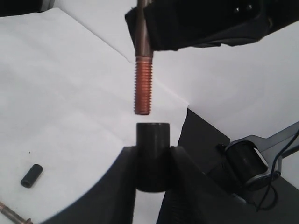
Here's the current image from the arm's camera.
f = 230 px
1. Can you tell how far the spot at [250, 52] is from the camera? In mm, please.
About 659 millimeters from the camera.
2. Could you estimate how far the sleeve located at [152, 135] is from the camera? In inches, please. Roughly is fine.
4 inches or so.
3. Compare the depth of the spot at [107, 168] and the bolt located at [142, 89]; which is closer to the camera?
the bolt located at [142, 89]
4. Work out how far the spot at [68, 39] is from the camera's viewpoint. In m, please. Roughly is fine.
Estimated at 0.70 meters.
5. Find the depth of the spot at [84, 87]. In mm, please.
Depth: 576 millimeters.
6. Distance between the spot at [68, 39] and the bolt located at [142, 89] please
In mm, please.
635 millimeters or so.
